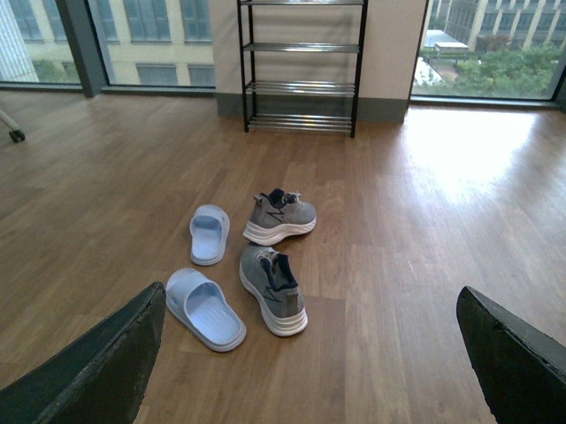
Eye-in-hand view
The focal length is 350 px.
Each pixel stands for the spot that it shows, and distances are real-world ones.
the spot at pixel x=422, y=382 to the spot at pixel x=257, y=152 straight line ... 3.4 feet
depth of the spot at pixel x=95, y=162 ... 4.4 feet
estimated depth of the spot at pixel x=422, y=382 ... 2.0 feet
lens-to-spot at pixel x=356, y=211 distance ... 3.4 feet
distance from camera to the spot at pixel x=292, y=159 ... 4.5 feet
real distance the spot at pixel x=351, y=56 to the spot at pixel x=95, y=162 ... 3.8 feet
the spot at pixel x=108, y=150 z distance from camera ... 4.7 feet
